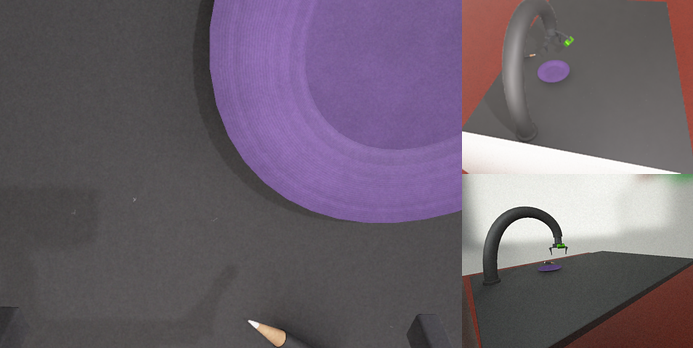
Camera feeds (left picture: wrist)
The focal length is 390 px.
The surface at column 244, row 146 closer than 10 in to the lens? Yes or no?
yes
distance from the surface at column 237, row 332 to the plate seen at column 366, row 87?
approximately 7.9 in
The plate seen at column 366, row 87 — depth?
approximately 6.6 in
Find out if the surface at column 69, row 328 is farther than 20 in from the camera
Yes or no?
no
For this image, determine the depth of the surface at column 291, row 93.
approximately 6.4 in
Please tell me the depth of the surface at column 218, row 162 as seen from the camera.
approximately 7.6 in
Compute the depth of the surface at column 186, row 295 in camera coordinates.
approximately 10.1 in
How far does the surface at column 237, row 332 lie from the point of view of this shot?
approximately 11.2 in
